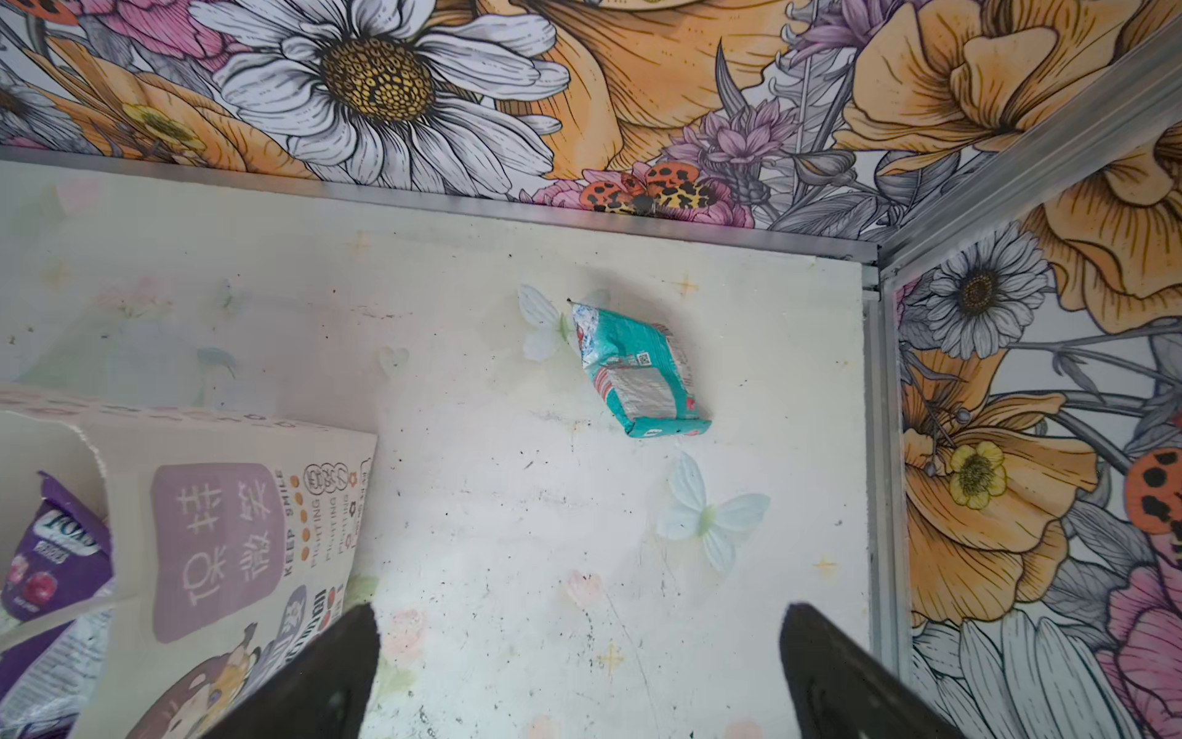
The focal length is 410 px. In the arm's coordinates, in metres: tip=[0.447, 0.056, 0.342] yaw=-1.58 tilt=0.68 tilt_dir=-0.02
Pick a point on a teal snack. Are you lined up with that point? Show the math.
Teal snack: pixel (639, 371)
Spot straight below the gripper: (572, 518)
Error right in the picture ~ 0.062 m
Error up in the picture ~ 0.126 m
Picture right, in the arm's axes = (cos(yaw), sin(yaw)) = (cos(-1.58), sin(-1.58)) = (-0.009, -1.000)
Picture up, in the arm's axes = (-sin(yaw), cos(yaw)) = (1.000, -0.009)
Move = error right * picture right + error up * picture up = 0.062 * (-0.009, -1.000) + 0.126 * (1.000, -0.009) = (0.125, -0.063) m
Target = tip + move = (0.447, 0.056) + (0.125, -0.063) = (0.572, -0.007) m
Distance to move = sqrt(0.125**2 + (-0.063)**2) = 0.140 m
Lined up (within 0.02 m)? 0.140 >= 0.02, so no
